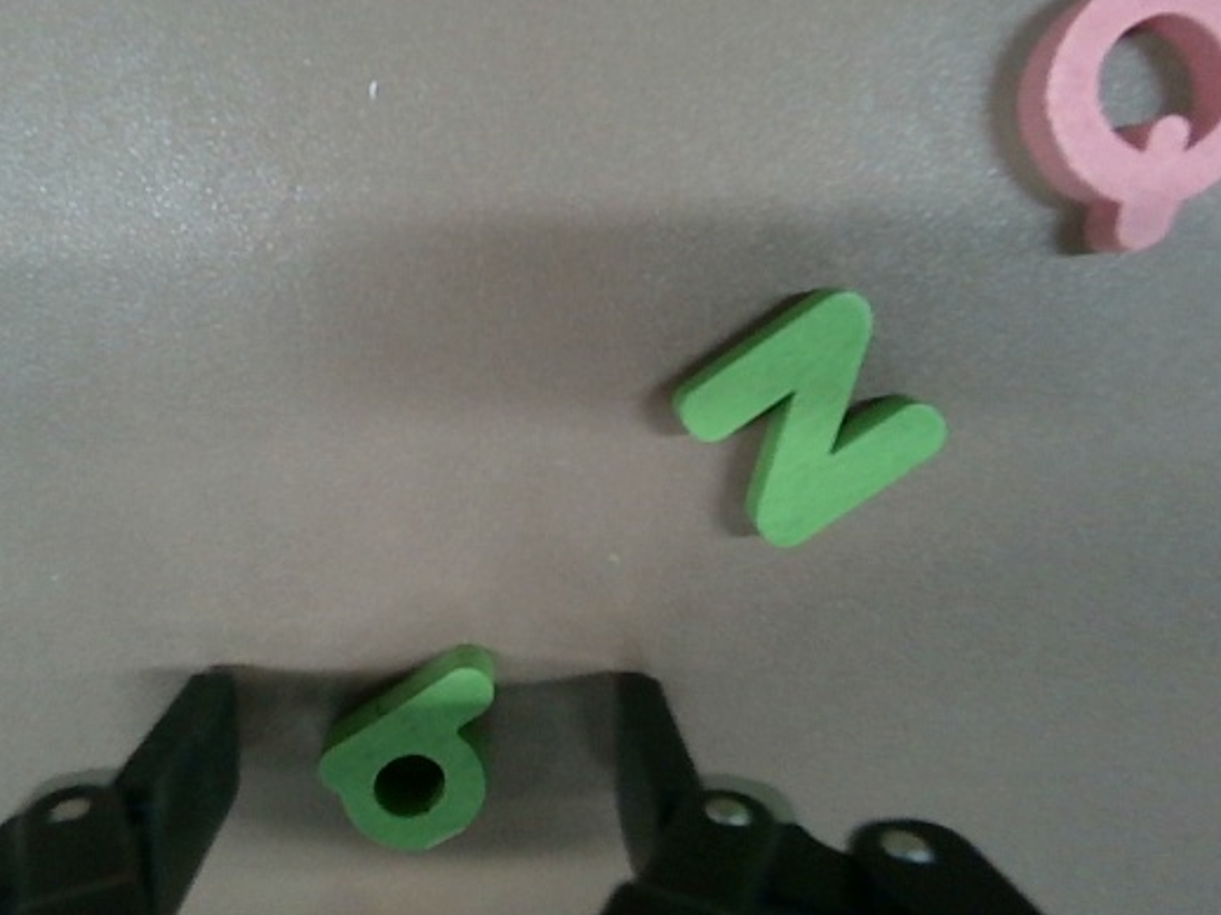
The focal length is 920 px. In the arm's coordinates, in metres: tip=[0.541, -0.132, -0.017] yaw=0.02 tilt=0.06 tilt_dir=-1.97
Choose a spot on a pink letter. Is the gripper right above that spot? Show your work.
Pink letter: at (1135, 172)
Where the gripper would land: (423, 749)
Offset right in the picture ≈ 0.106 m
Offset up in the picture ≈ 0.097 m
Picture right, in the arm's axes = (cos(yaw), sin(yaw)) = (cos(0.02), sin(0.02)) = (1.000, 0.020)
Picture up, in the arm's axes = (-sin(yaw), cos(yaw)) = (-0.020, 1.000)
Move = offset right × picture right + offset up × picture up = 0.106 × (1.000, 0.020) + 0.097 × (-0.020, 1.000) = (0.104, 0.099) m
New position = tip + move = (0.541, -0.132) + (0.104, 0.099) = (0.645, -0.033) m
Length of the move = √(0.104² + 0.099²) = 0.144 m
Lined up (within 0.02 m)? 0.144 ≥ 0.02, so no
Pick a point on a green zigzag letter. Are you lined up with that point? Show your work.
Green zigzag letter: at (826, 455)
Where the gripper would land: (423, 749)
Offset right in the picture ≈ 0.064 m
Offset up in the picture ≈ 0.057 m
Picture right, in the arm's axes = (cos(yaw), sin(yaw)) = (cos(0.02), sin(0.02)) = (1.000, 0.020)
Picture up, in the arm's axes = (-sin(yaw), cos(yaw)) = (-0.020, 1.000)
Move = offset right × picture right + offset up × picture up = 0.064 × (1.000, 0.020) + 0.057 × (-0.020, 1.000) = (0.063, 0.058) m
New position = tip + move = (0.541, -0.132) + (0.063, 0.058) = (0.604, -0.074) m
Length of the move = √(0.063² + 0.058²) = 0.086 m
Lined up (within 0.02 m)? 0.086 ≥ 0.02, so no
